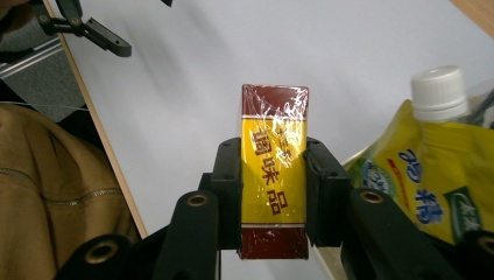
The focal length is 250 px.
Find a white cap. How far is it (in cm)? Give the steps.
Position in the image: (438, 85)
Edge pixels: (433, 69), (443, 121)
Apparent size = sqrt((443 - 433)**2 + (121 - 69)**2) = 53 px
True size ~ 2.4 cm
Distance from the camera = focal length * true size / apparent size = 250 * 2.4 / 53 = 11.3 cm
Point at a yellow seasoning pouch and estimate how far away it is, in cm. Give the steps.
Position in the image: (275, 103)
Edge pixels: (273, 258), (275, 87)
Apparent size = sqrt((275 - 273)**2 + (258 - 87)**2) = 171 px
True size ~ 6.4 cm
Distance from the camera = focal length * true size / apparent size = 250 * 6.4 / 171 = 9.4 cm
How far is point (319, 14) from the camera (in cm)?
36.8
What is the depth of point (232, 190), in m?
0.076
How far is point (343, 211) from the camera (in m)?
0.078
